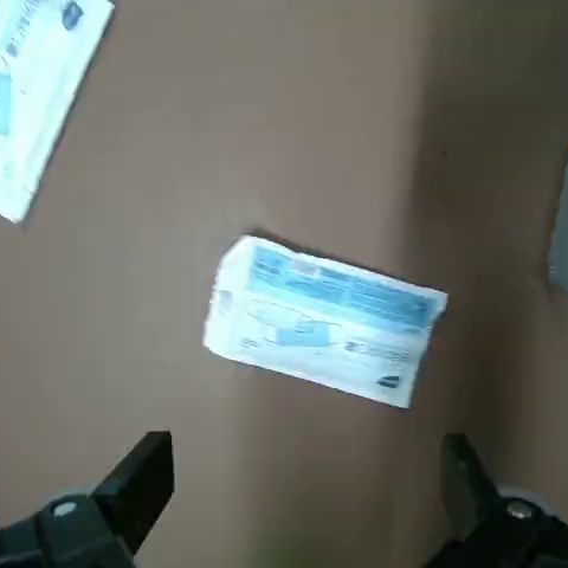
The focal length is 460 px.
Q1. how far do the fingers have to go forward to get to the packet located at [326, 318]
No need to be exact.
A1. 0.34 meters

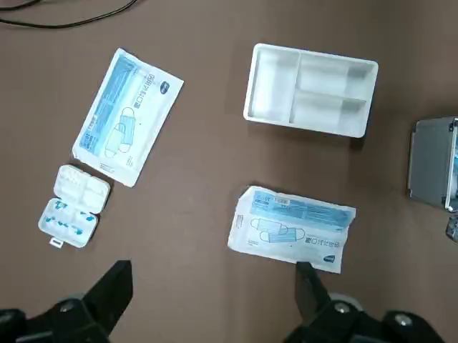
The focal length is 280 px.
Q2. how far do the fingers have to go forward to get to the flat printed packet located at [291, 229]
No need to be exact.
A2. 0.41 meters

